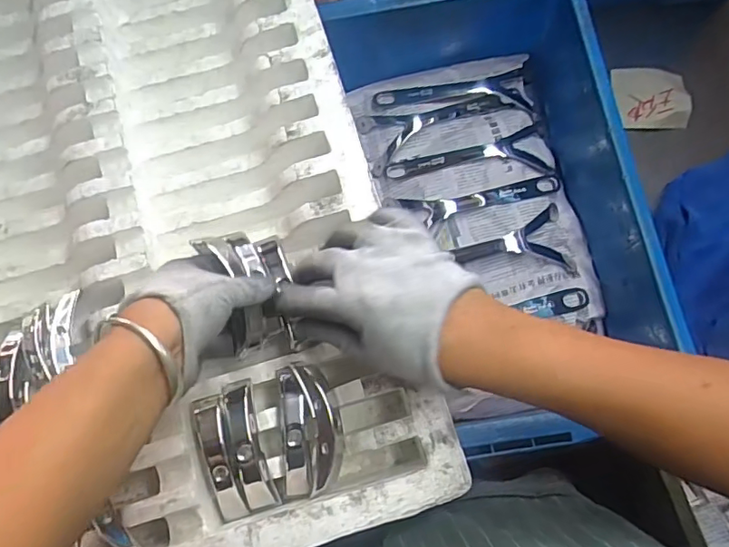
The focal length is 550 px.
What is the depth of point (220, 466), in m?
0.385
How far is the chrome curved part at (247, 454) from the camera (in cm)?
40.3
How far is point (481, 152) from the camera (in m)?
0.695
